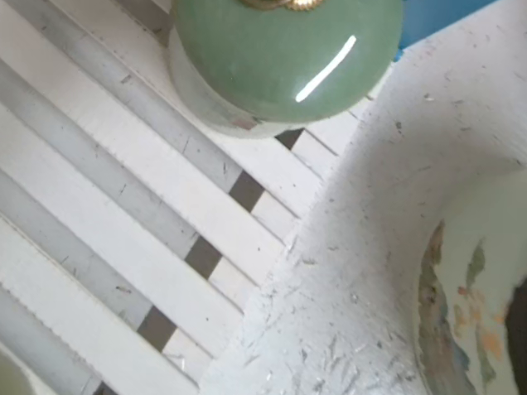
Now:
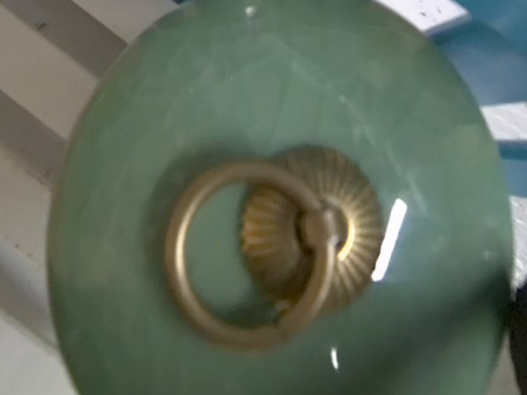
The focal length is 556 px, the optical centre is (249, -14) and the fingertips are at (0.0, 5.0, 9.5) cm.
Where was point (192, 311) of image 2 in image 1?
out of view
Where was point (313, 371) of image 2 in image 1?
[291, 25]
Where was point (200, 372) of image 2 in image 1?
[242, 20]
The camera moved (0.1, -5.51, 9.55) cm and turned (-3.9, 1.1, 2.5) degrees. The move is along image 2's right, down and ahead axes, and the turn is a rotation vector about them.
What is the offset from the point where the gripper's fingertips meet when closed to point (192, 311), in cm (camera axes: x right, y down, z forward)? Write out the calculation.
Same point in image 1: out of view, so can't triangulate
Depth by eye ≈ 8.0 cm
Right of the camera ≈ -0.8 cm
Down from the camera ≈ 4.4 cm
From the fingertips = (right, down, depth) - fingertips = (-0.8, 4.4, 8.0) - (0.0, 5.0, 9.5) = (-0.8, -0.6, -1.5) cm
Would closing now pinch that exact spot? maybe
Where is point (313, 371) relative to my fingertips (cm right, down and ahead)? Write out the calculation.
Same point in image 1: (291, 25)
Lens distortion: small
Without the rotation = (291, 25) rotated by (3.9, -1.1, -2.5) degrees = (281, -15)
Parallax in y = -15 - 371 = -386 px
Pixels from centre = -15 - (-14) = -1 px
Depth = (focal length * move down - pixels from centre * move ahead) / parallax = (556 * (-5.51) - (-1) * 9.55) / (-386) = (-3063.56 - (-9.55)) / (-386) = -3054.01 / (-386) = 7.9 cm
Right of the camera ≈ 0.9 cm
Down from the camera ≈ 5.1 cm
From the fingertips = (right, down, depth) - fingertips = (0.9, 5.1, 7.9) - (0.0, 5.0, 9.5) = (0.9, 0.1, -1.6) cm
Would closing now pinch that exact spot? yes
